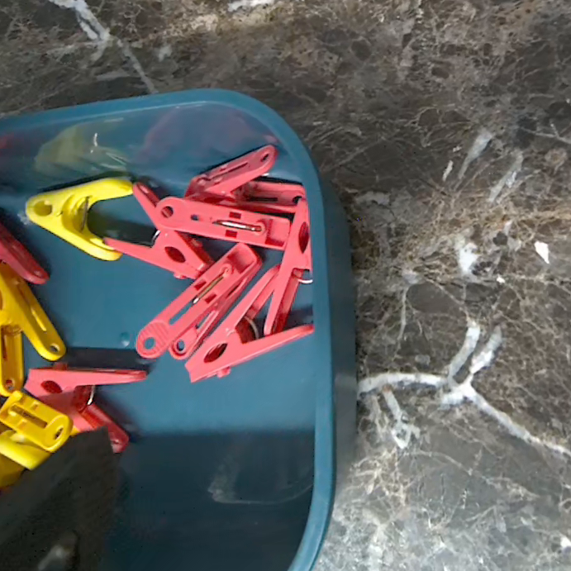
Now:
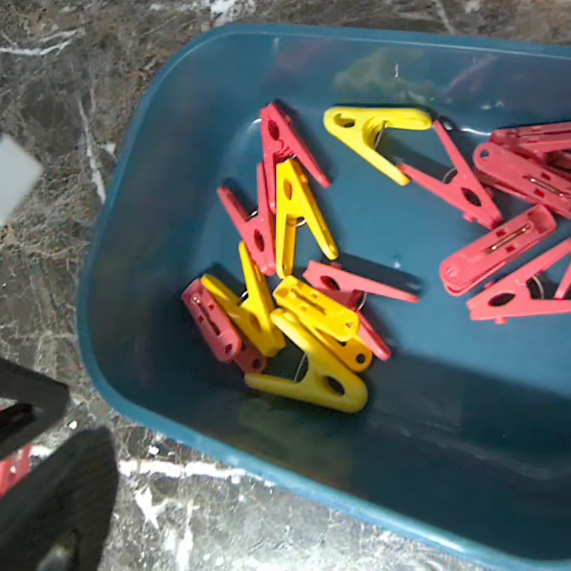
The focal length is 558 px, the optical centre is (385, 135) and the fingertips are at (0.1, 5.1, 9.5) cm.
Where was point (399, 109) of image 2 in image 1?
[96, 182]
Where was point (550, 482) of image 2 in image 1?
[280, 518]
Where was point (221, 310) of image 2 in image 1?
out of view
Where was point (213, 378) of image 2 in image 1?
out of view
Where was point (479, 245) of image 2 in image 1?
[177, 304]
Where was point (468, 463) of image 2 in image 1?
[212, 531]
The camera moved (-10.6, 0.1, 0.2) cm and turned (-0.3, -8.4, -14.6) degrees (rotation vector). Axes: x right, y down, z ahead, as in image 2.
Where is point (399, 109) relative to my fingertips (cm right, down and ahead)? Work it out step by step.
Match in image 1: (96, 182)
Lens distortion: small
With the camera's turn undone = (96, 182) rotated by (0.3, 8.4, 14.6) degrees = (190, 116)
Disparity in x = 190 - 399 = -209 px
Pixels from centre = 190 - 385 = -195 px
Depth = (focal length * move right - pixels from centre * move ahead) / disparity = (558 * (-10.6) - (-195) * 0.2) / (-209) = (-5914.8 - (-39)) / (-209) = -5875.8 / (-209) = 28.1 cm
Right of the camera = (x - centre x) * depth / focal length = (399 - 385) * 28.1 / 558 = 0.7 cm
Down from the camera = (y - centre y) * depth / focal length = (109 - 135) * 28.1 / 558 = -1.3 cm
Offset = (right, down, depth) - fingertips = (0.7, -1.3, 28.1) - (0.1, 5.1, 9.5) = (0.6, -6.4, 18.6) cm
If I closed now, would that point be between the fingertips? no
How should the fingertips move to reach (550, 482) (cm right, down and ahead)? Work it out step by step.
Match in image 1: (280, 518)
Lens distortion: small
With the camera's turn undone = (280, 518) rotated by (0.3, 8.4, 14.6) degrees = (273, 476)
Disparity in x = 273 - 550 = -277 px
Pixels from centre = 273 - 385 = -112 px
Depth = (focal length * move right - pixels from centre * move ahead) / disparity = (558 * (-10.6) - (-112) * 0.2) / (-277) = (-5914.8 - (-22.4)) / (-277) = -5892.4 / (-277) = 21.3 cm
Right of the camera: about 6.3 cm
Down from the camera: about 12.4 cm
Offset = (right, down, depth) - fingertips = (6.3, 12.4, 21.3) - (0.1, 5.1, 9.5) = (6.2, 7.3, 11.8) cm
If I closed now, would that point be between the fingertips? no
